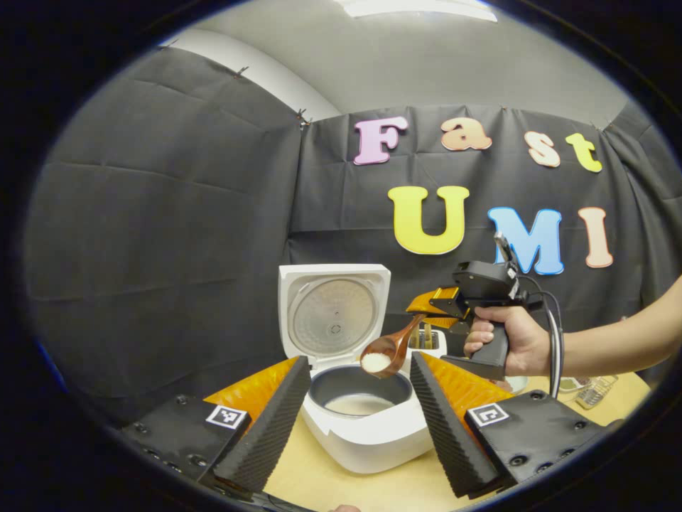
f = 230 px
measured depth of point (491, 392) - 0.073 m
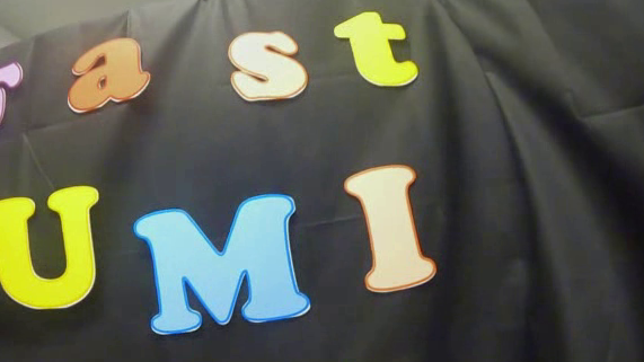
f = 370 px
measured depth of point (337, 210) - 0.792 m
